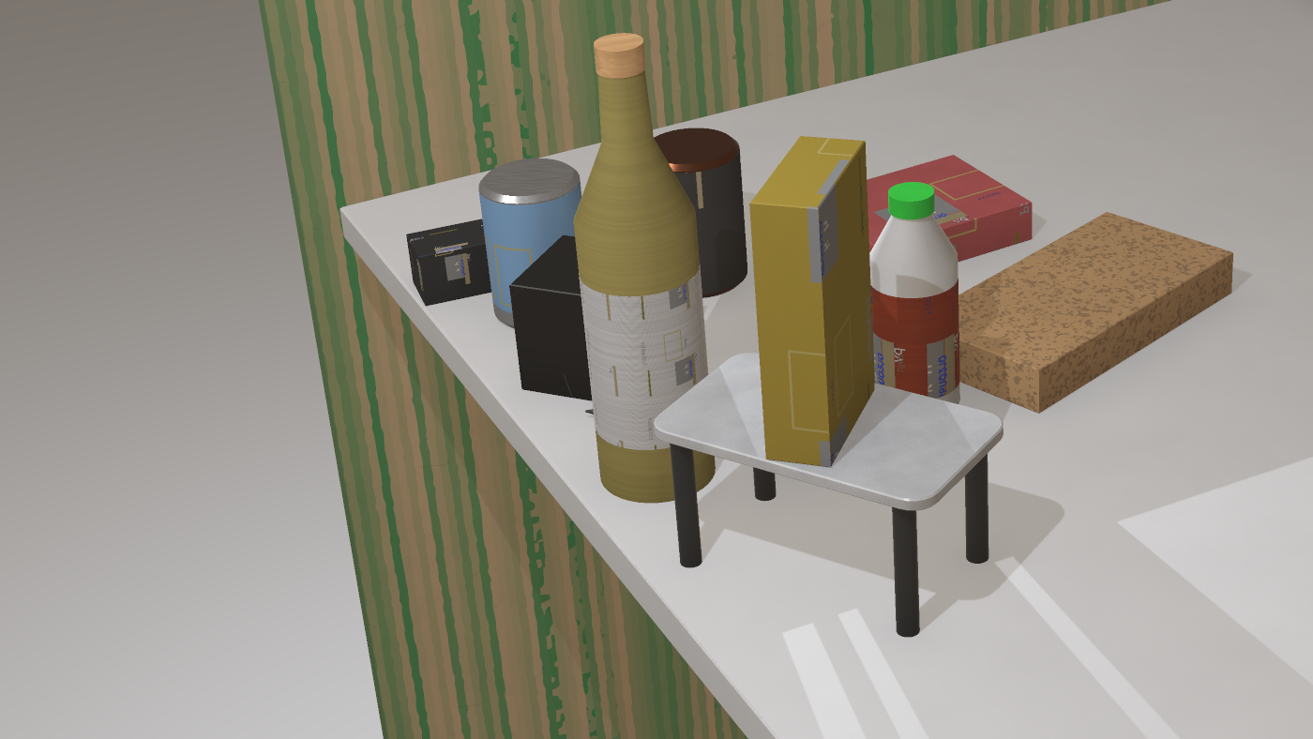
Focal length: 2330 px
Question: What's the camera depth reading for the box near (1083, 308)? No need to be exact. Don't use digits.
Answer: One hundred sixty-two centimetres

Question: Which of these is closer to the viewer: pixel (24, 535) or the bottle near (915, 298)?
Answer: The bottle near (915, 298)

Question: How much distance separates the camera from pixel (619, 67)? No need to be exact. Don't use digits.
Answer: One hundred thirty-eight centimetres

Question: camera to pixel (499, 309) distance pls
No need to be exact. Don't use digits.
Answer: One hundred seventy-three centimetres

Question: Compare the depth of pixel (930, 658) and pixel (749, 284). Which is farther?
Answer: Pixel (749, 284)

